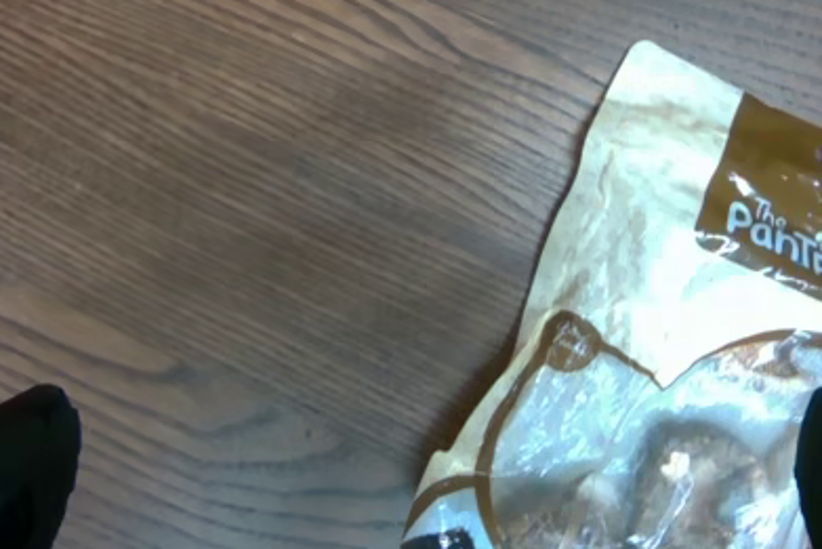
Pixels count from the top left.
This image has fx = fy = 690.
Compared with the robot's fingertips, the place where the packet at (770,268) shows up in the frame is higher.
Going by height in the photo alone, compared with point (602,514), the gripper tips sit higher.
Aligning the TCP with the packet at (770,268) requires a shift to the right.
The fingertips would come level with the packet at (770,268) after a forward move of 0.114 m.
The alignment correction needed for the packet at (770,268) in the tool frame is 0.110 m right and 0.048 m down.
